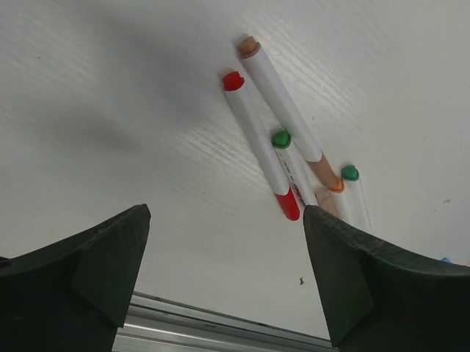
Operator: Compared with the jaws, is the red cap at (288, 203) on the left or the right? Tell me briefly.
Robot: With the gripper as reference, the red cap at (288, 203) sits to the right.
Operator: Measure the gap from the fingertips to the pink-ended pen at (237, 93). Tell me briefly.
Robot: From the fingertips, the distance to the pink-ended pen at (237, 93) comes to 6.9 cm.
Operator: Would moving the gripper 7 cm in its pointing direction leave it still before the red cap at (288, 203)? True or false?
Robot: False.
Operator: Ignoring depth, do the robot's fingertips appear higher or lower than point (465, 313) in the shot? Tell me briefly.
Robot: The robot's fingertips are higher in the shot.
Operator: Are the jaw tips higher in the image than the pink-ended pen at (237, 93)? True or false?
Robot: False.
